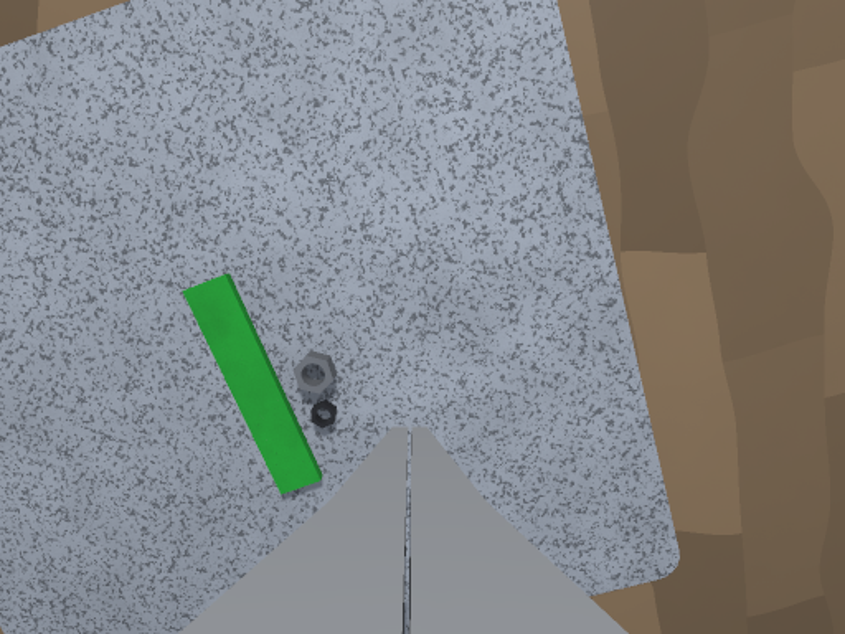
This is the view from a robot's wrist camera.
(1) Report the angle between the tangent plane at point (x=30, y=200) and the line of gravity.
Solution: 90 deg
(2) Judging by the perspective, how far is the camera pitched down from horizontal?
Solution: 78 deg
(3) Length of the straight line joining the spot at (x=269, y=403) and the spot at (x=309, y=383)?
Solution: 1 inch
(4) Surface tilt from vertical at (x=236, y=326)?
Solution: 89 deg
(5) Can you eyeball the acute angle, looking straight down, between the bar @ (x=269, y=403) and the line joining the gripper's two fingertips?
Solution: 68 deg
